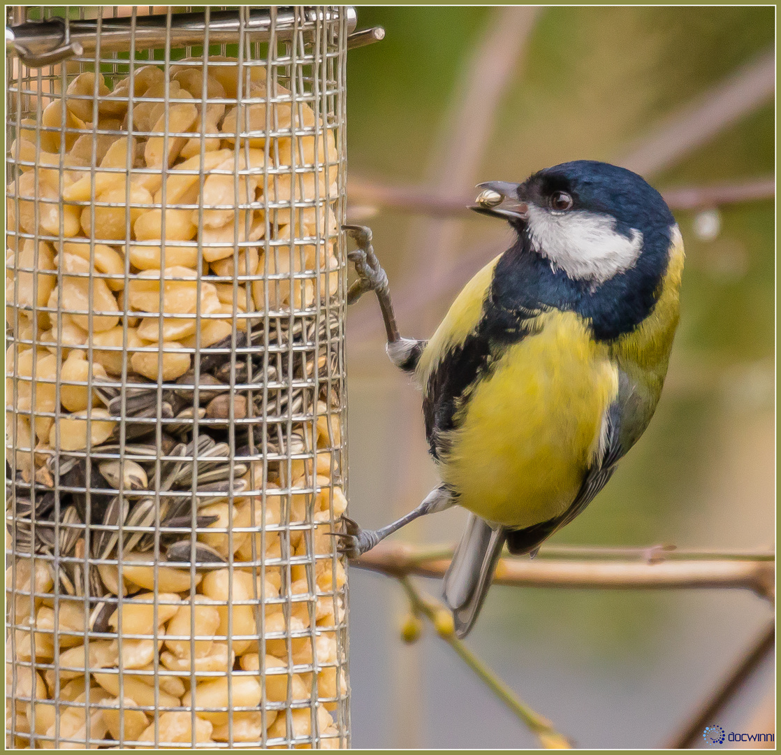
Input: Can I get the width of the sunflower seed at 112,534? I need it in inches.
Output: 0.2 inches
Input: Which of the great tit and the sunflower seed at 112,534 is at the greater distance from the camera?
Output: The great tit
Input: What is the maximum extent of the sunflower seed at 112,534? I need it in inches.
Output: 0.5 inches
